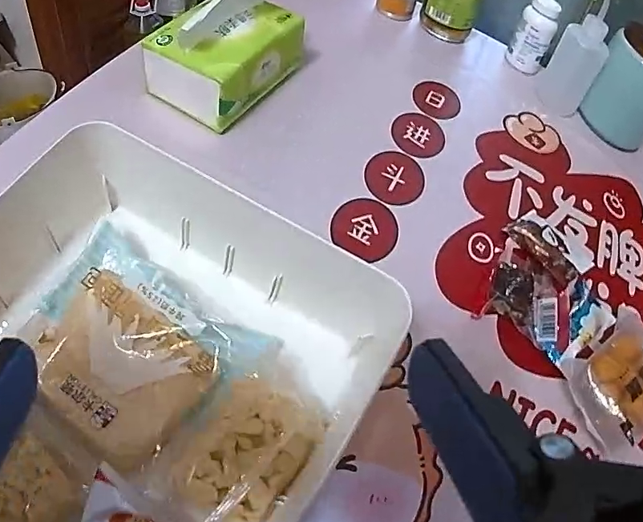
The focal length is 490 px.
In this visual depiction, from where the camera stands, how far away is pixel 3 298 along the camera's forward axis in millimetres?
284

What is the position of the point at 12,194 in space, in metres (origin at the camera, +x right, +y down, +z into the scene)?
(-0.186, -0.038, 0.253)

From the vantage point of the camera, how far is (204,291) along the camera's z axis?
13.28 inches

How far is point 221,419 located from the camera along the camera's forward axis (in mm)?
263

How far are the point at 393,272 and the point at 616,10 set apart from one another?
1.620ft

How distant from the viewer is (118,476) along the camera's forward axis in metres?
0.23

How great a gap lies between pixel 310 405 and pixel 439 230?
0.20 meters

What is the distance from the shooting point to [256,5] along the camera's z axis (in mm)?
414

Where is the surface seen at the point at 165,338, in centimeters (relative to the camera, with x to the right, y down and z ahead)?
(-9.2, 4.8, 28.2)

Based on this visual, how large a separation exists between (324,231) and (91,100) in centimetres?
25.4

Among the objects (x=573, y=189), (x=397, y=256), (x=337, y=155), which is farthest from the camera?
(x=573, y=189)

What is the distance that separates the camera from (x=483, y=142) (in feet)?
1.57

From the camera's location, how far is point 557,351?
0.35 meters

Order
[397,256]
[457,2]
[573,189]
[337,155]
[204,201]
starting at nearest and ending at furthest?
[204,201], [397,256], [337,155], [573,189], [457,2]

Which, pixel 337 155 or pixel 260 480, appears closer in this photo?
pixel 260 480

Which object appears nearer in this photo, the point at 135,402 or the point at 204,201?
the point at 135,402

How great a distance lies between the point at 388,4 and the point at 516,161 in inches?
10.35

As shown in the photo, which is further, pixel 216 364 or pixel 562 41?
pixel 562 41

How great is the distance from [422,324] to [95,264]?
0.791 ft

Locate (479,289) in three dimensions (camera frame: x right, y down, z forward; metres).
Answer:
(0.129, 0.025, 0.386)

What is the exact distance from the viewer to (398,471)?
0.30 meters

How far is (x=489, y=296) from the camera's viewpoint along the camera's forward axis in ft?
1.24

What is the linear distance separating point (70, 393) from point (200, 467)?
9.0cm
